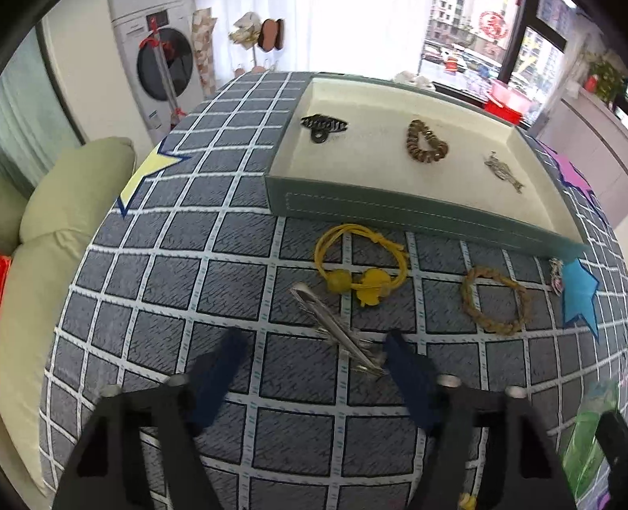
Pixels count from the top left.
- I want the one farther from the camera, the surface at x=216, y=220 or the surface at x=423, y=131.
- The surface at x=423, y=131 is deeper.
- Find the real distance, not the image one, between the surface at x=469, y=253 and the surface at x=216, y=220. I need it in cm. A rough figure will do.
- Somewhere around 18 centimetres.
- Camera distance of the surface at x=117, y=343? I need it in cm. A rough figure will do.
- It's roughly 11 centimetres from the lens.
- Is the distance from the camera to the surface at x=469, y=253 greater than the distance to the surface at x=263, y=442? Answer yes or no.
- yes
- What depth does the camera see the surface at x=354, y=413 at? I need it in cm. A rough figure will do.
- Approximately 10 centimetres.
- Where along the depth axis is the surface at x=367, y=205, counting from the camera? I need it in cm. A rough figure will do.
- The surface at x=367, y=205 sits about 14 centimetres away.
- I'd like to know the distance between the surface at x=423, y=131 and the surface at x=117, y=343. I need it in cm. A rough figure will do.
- Somewhere around 31 centimetres.
